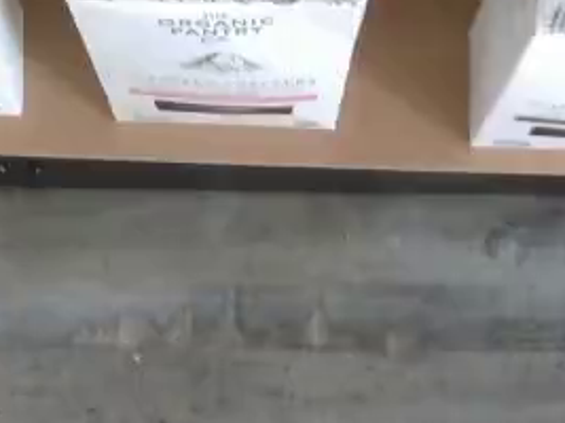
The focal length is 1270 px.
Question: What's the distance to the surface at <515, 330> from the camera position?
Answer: Along the camera's viewing axis, the surface at <515, 330> is 749 mm out.

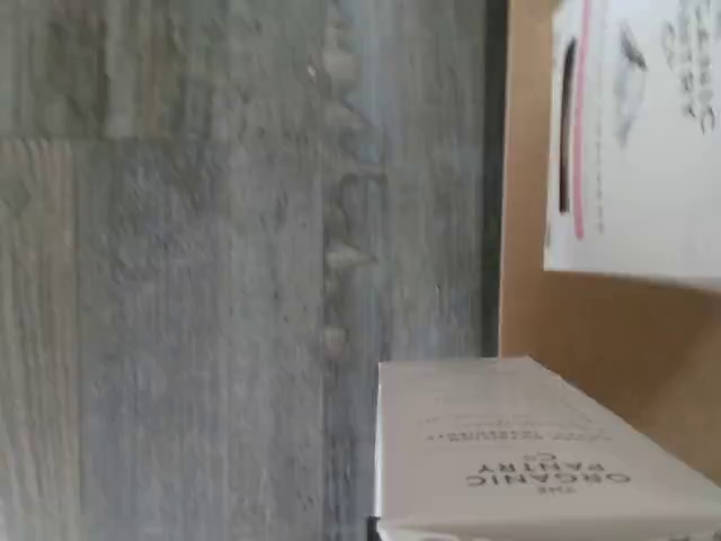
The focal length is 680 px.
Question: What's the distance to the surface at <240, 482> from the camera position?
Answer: Along the camera's viewing axis, the surface at <240, 482> is 405 mm out.

